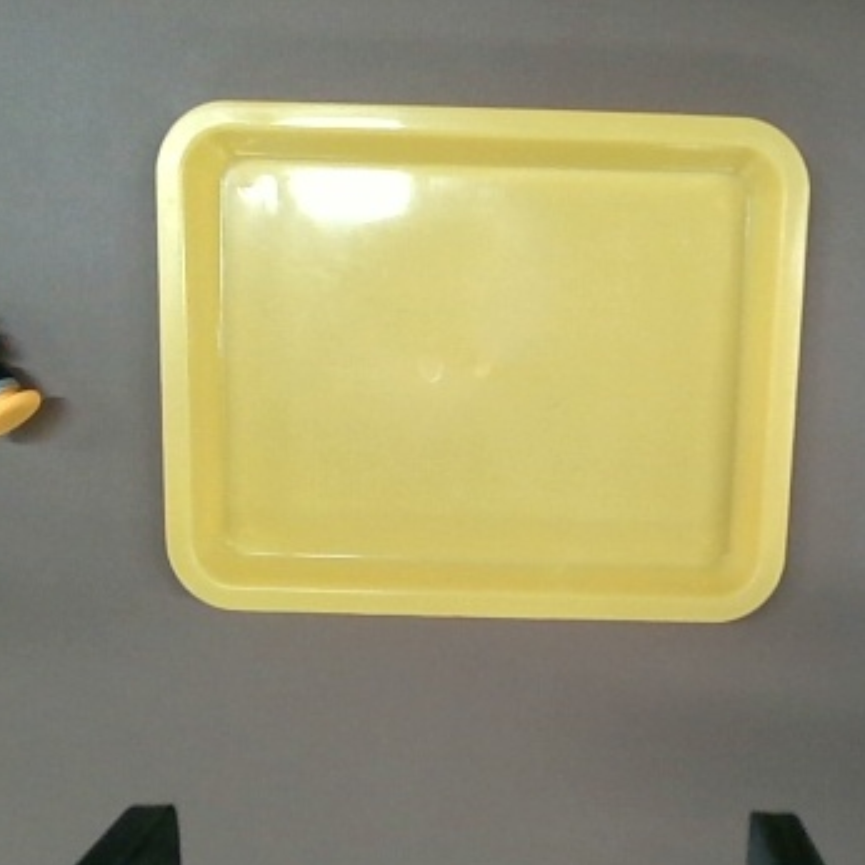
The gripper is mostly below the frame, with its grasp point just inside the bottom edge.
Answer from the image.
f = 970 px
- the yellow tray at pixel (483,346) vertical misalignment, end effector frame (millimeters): 90 up
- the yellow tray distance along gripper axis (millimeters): 381
